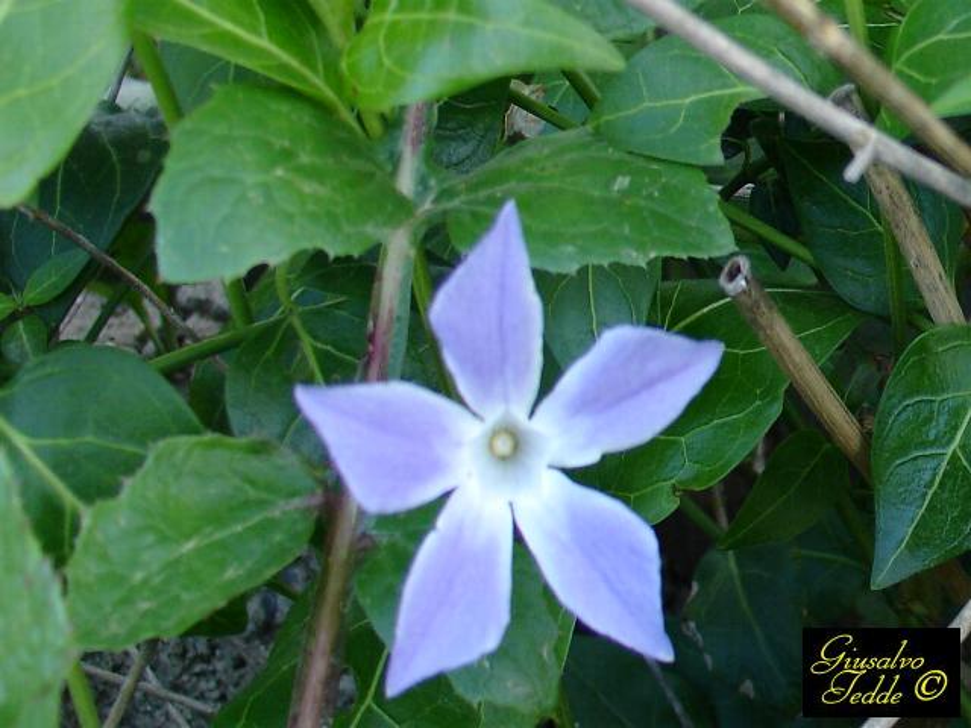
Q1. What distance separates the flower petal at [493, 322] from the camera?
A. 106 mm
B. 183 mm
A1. B

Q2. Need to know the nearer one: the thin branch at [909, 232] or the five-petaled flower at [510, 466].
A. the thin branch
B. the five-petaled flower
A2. B

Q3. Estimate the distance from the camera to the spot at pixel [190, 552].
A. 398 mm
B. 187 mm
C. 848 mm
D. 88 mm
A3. B

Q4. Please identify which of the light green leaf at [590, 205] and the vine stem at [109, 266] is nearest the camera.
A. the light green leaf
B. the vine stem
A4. A

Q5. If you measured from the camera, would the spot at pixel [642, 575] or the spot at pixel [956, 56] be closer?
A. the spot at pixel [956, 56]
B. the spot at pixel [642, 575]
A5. B

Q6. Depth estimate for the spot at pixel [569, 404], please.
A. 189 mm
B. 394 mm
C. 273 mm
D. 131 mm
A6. A

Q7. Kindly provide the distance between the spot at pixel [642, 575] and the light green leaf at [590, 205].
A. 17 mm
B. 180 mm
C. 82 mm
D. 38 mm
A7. D

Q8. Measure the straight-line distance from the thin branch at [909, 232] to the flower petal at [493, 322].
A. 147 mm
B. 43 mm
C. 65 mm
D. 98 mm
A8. C

